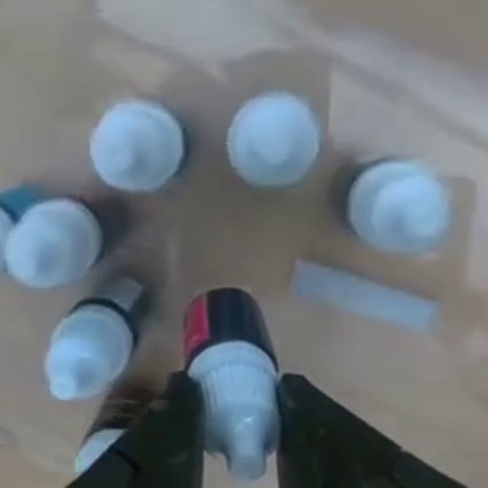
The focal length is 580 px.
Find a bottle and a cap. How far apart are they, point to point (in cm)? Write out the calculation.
Bottle: at (226, 350), depth ≈ 10.7 cm
Cap: at (135, 137), depth ≈ 11.0 cm
Difference across the image ≈ 4.4 cm
Depth difference = 11.0 - 10.7 = 0.3 cm
Distance = √(difference across the image² + depth difference²) = √(4.4² + 0.3²) = 4.4 cm
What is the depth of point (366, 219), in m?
0.112
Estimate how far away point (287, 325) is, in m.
0.163
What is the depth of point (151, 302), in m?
0.165
